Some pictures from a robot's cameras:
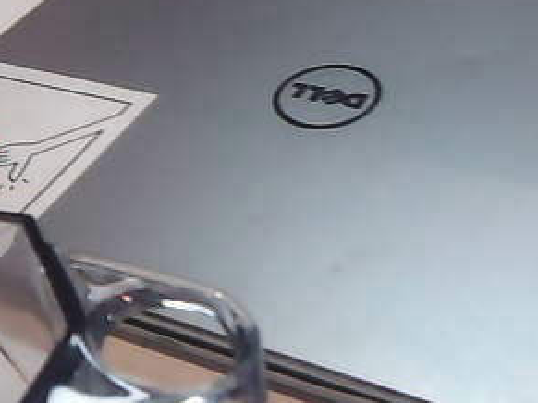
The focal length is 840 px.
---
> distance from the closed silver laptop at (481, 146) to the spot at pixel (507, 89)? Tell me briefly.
About 3.3 centimeters apart.
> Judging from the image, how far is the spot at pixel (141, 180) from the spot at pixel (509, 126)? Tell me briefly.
It comes to 12.6 centimeters.
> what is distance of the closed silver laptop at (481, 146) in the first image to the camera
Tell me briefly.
That's 27.8 centimeters.
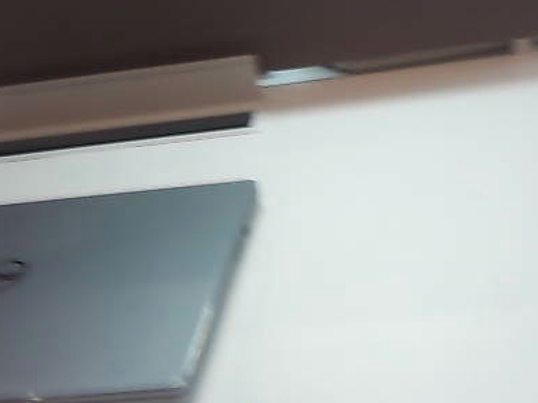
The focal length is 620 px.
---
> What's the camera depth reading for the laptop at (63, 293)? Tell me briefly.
About 41.3 centimeters from the camera.
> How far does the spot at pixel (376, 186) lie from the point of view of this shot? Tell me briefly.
Approximately 50.4 centimeters.
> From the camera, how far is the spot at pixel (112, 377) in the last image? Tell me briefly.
About 33.3 centimeters.
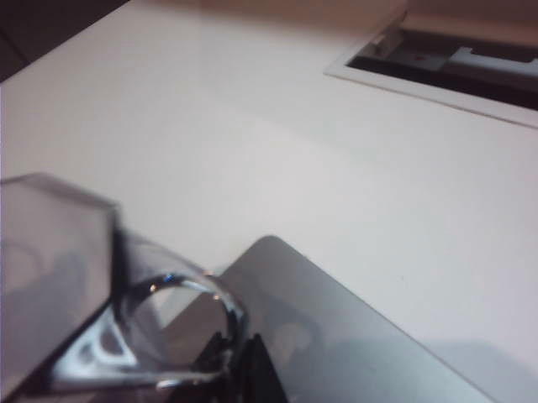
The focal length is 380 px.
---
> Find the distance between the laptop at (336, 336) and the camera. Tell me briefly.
I'd say 16.0 centimeters.
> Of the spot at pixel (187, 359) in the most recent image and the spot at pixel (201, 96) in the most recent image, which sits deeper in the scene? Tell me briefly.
The more distant is the spot at pixel (201, 96) in the most recent image.
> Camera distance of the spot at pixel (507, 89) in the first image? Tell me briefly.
The camera is 29.8 centimeters from the spot at pixel (507, 89) in the first image.
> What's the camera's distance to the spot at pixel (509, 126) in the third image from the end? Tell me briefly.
Looks like 28.3 centimeters.
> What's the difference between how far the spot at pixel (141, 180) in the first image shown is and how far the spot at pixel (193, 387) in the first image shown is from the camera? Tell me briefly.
Close to 6.2 centimeters.
